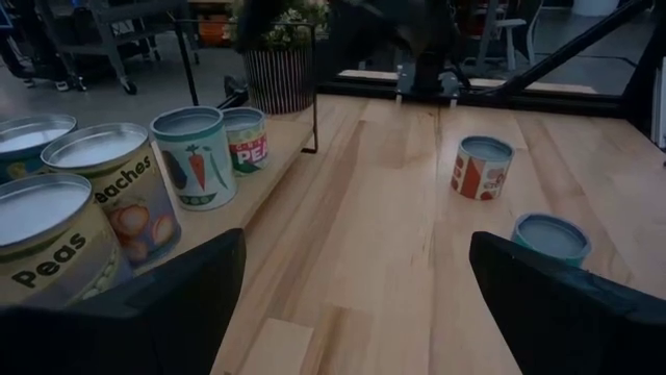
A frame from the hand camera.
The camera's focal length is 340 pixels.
how far forward must the claw go to be level with the short teal can at (546, 233)
(Unit: centimeters) Answer in JSON. Answer: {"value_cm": 20.3}
How far is the tan can at (63, 264) in front of your fingers, counting only the gripper's forward direction? (Unit: centimeters) Answer in JSON. Answer: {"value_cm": 5.7}
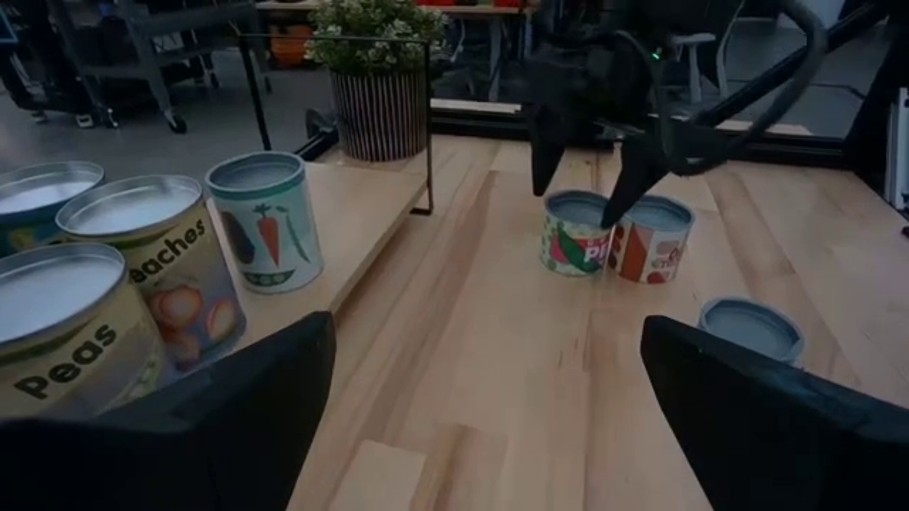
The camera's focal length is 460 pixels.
how far forward must the claw go to be level with the short teal can at (39, 186)
(Unit: centimeters) Answer in JSON. Answer: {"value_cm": 15.6}
How far is the tan can at (83, 361) in front of your fingers, counting only the gripper's forward direction? (Unit: centimeters) Answer in JSON. Answer: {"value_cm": 5.6}
